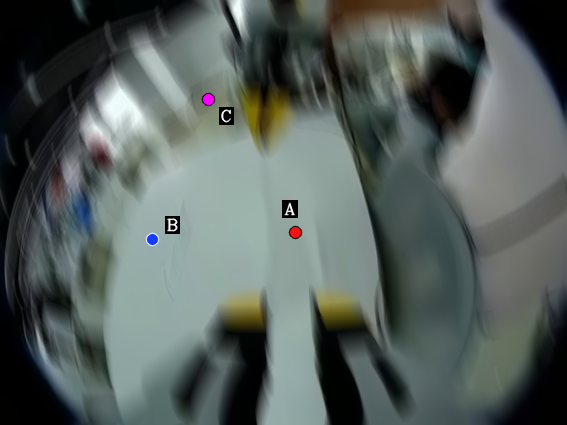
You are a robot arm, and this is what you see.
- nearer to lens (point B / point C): point B
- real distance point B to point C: 425.3 cm
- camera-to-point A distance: 44.6 cm
